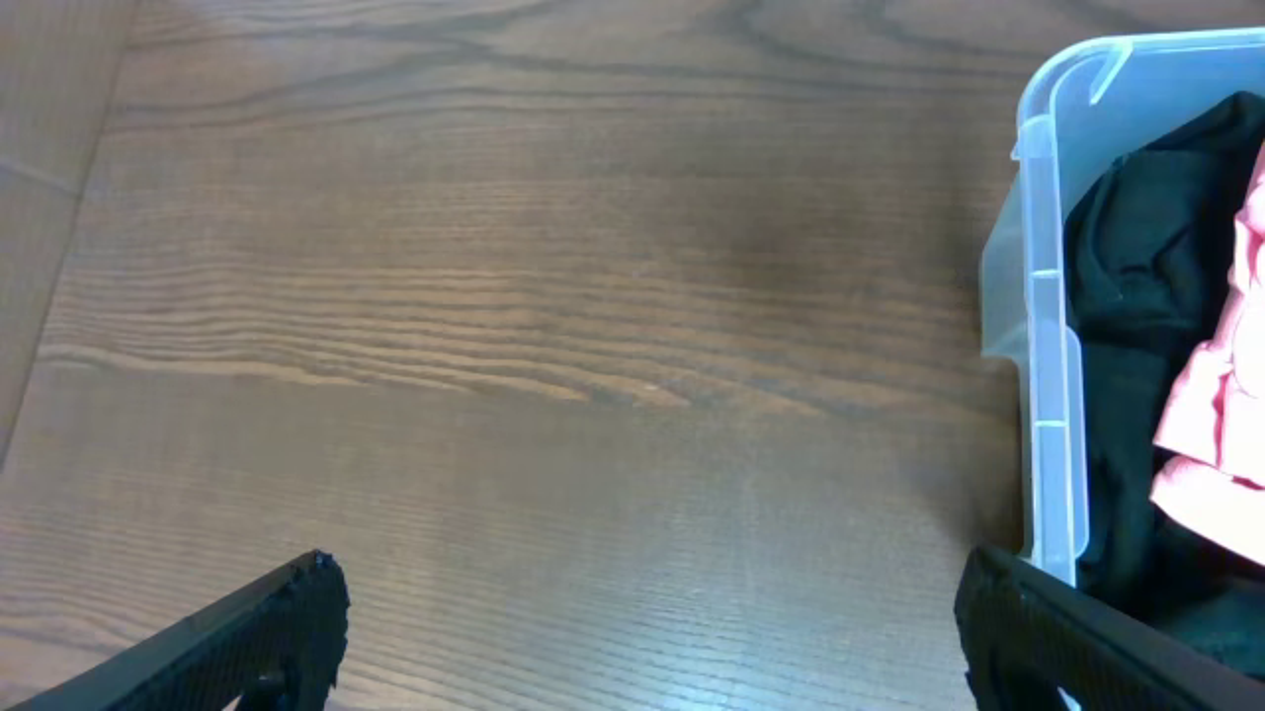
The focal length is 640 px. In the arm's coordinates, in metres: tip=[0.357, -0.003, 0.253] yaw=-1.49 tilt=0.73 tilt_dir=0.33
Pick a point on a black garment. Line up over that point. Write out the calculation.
Black garment: pixel (1149, 236)
Going straight down, the gripper lands at: (738, 537)
Offset right in the image ~ 0.170 m
Offset up in the image ~ 0.120 m
Image right, in the arm's axes = (cos(yaw), sin(yaw)) = (cos(-1.49), sin(-1.49)) = (0.081, -0.997)
Image up, in the arm's axes = (-sin(yaw), cos(yaw)) = (0.997, 0.081)
Move = offset right * image right + offset up * image up = 0.170 * (0.081, -0.997) + 0.120 * (0.997, 0.081) = (0.133, -0.160) m
Target = tip + move = (0.357, -0.003) + (0.133, -0.160) = (0.490, -0.163) m
Distance to move = sqrt(0.133**2 + (-0.160)**2) = 0.208 m
Lined up before the move (within 0.02 m)? 0.208 >= 0.02, so no
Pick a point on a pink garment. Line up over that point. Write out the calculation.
Pink garment: pixel (1210, 484)
Going straight down, the gripper lands at: (738, 537)
Offset right in the image ~ 0.173 m
Offset up in the image ~ 0.023 m
Image right, in the arm's axes = (cos(yaw), sin(yaw)) = (cos(-1.49), sin(-1.49)) = (0.081, -0.997)
Image up, in the arm's axes = (-sin(yaw), cos(yaw)) = (0.997, 0.081)
Move = offset right * image right + offset up * image up = 0.173 * (0.081, -0.997) + 0.023 * (0.997, 0.081) = (0.037, -0.171) m
Target = tip + move = (0.357, -0.003) + (0.037, -0.171) = (0.394, -0.174) m
Distance to move = sqrt(0.037**2 + (-0.171)**2) = 0.175 m
Lined up before the move (within 0.02 m)? 0.175 >= 0.02, so no
